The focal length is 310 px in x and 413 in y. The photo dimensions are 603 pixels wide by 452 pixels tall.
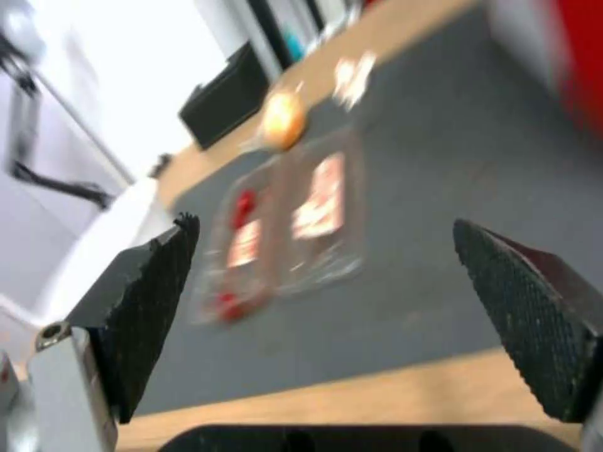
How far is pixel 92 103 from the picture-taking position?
948 mm

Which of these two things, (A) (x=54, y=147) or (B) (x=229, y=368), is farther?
(A) (x=54, y=147)

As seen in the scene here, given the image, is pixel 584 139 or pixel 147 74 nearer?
pixel 584 139

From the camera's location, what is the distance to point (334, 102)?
1.640ft

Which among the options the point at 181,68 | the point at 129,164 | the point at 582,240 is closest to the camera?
the point at 582,240

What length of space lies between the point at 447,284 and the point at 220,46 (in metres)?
0.754

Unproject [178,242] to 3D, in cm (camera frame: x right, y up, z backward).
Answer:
(-4.3, -0.5, -10.7)

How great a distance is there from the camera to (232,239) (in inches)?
18.77

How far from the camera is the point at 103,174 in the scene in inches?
40.88

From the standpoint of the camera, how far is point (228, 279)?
0.427 m

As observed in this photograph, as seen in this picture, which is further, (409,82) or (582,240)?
(409,82)

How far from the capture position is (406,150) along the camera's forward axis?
33.2 cm

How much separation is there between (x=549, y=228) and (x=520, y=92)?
0.119m

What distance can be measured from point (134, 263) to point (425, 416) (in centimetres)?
19.2

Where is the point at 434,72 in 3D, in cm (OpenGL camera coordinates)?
(16.1, 13.7, -37.1)

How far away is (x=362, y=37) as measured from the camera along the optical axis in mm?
566

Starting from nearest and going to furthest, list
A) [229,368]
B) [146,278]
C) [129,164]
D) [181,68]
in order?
[146,278], [229,368], [181,68], [129,164]

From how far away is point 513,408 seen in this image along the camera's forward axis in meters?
0.173

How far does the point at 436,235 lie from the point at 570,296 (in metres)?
0.187

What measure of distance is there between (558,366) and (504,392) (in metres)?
0.130

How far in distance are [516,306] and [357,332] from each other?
0.179m

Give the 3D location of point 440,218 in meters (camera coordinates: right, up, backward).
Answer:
(0.118, 0.002, -0.262)

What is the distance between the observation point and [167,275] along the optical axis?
9.9 centimetres
